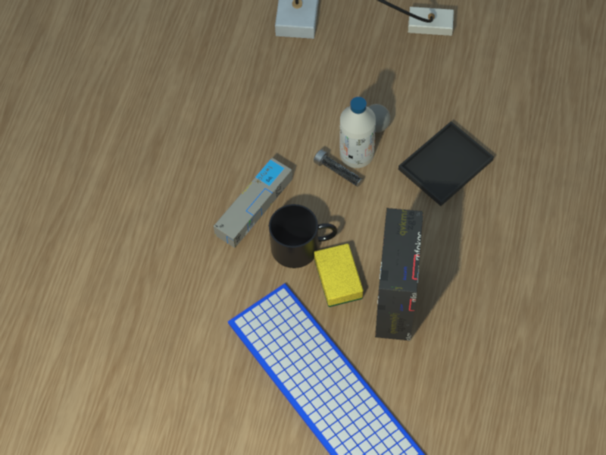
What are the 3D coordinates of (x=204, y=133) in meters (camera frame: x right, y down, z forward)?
(-0.198, -0.187, 2.505)

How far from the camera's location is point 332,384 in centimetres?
222.9

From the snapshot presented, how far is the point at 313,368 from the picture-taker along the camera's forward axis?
7.361ft

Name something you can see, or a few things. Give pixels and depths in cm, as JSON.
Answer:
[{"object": "box", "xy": [253, 202], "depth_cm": 238.3}, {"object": "keyboard", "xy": [319, 378], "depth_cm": 223.6}]

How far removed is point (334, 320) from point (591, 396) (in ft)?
1.577

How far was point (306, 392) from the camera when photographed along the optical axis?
87.61 inches

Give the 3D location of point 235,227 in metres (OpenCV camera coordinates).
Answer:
(-0.128, -0.001, 2.359)

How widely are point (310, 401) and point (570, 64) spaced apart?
35.62 inches

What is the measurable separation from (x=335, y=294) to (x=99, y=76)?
0.706 m

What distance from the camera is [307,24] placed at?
258.1cm

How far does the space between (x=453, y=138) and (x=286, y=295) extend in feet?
1.567

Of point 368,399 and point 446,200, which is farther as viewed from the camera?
point 446,200

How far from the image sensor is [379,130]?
246.7 cm

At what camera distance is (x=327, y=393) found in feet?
7.283

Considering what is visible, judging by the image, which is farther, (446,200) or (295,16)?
(295,16)

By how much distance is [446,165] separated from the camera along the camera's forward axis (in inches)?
96.64

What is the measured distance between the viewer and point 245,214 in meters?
2.372

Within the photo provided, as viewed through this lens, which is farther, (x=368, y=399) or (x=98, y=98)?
(x=98, y=98)
